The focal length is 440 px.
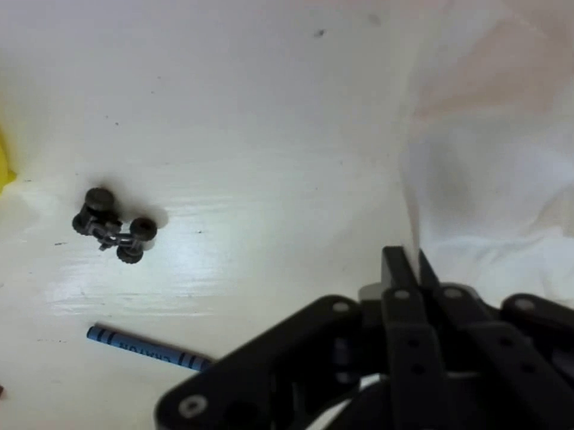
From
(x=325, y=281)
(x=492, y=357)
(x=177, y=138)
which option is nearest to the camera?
(x=492, y=357)

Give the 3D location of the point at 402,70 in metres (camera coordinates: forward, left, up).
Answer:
(0.178, -0.048, 0.060)

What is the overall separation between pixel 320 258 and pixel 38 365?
0.777 ft

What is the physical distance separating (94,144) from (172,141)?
0.139 feet

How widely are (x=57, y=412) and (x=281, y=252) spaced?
25.2cm

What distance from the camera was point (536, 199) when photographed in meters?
0.187

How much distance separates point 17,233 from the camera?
0.273m

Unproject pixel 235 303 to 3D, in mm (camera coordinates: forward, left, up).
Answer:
(262, 30, -52)

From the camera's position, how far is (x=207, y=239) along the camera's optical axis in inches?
9.57

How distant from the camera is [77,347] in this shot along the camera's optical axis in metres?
0.314

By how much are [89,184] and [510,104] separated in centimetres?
21.0

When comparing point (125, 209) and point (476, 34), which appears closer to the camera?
point (476, 34)

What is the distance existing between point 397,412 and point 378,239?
5.88 inches

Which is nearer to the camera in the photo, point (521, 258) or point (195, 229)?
point (521, 258)

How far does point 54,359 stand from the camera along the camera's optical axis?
12.86 inches

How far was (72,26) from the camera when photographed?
0.202m

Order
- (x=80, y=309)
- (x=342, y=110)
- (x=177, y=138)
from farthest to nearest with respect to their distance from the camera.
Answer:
(x=80, y=309), (x=177, y=138), (x=342, y=110)

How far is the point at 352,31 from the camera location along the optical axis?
17.6 centimetres

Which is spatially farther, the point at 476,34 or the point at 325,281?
the point at 325,281

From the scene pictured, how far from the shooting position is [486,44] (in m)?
0.166

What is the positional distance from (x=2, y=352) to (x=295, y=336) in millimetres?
314

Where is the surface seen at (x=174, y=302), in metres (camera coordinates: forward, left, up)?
(0.273, 0.068, -0.053)

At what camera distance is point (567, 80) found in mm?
164
